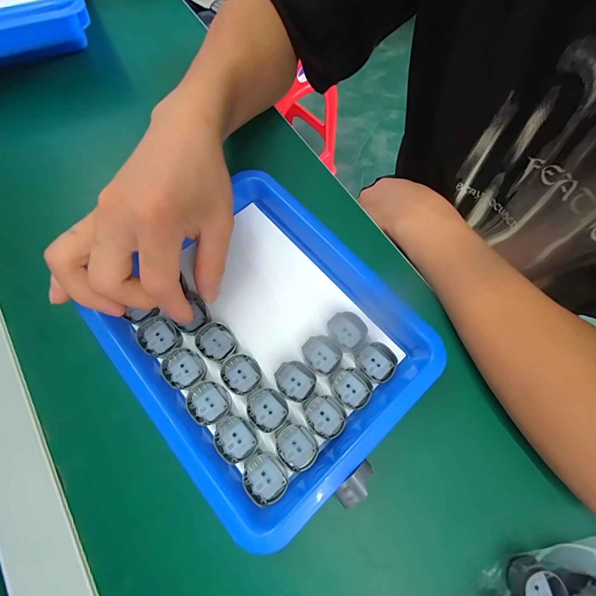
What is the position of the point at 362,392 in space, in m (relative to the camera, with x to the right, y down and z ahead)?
(0.045, 0.065, 0.203)

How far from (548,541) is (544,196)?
0.749ft

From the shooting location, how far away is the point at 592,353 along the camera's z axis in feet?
0.542

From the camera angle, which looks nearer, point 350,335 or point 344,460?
point 344,460

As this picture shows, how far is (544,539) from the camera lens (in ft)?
0.605

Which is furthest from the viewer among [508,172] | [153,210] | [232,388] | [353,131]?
[353,131]

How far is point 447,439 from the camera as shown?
205mm

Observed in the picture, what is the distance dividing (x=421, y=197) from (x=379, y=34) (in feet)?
0.509

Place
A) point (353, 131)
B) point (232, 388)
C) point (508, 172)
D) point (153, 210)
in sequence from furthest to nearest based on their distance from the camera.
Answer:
point (353, 131) → point (508, 172) → point (232, 388) → point (153, 210)

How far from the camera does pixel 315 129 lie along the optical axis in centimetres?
122.1

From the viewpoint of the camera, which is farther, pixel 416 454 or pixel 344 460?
pixel 416 454

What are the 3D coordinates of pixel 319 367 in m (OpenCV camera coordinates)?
(0.015, 0.050, 0.209)

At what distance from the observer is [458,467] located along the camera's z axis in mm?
197

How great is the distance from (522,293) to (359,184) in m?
1.112

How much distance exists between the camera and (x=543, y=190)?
0.211 metres

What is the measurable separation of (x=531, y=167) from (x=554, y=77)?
0.178ft

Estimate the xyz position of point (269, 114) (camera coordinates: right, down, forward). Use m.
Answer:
(-0.029, -0.182, 0.292)

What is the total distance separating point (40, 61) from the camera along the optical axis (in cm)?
32.7

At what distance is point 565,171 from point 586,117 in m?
0.036

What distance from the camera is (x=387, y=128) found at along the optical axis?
1309mm

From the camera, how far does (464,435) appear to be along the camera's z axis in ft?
0.670

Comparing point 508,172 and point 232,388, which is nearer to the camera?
point 232,388
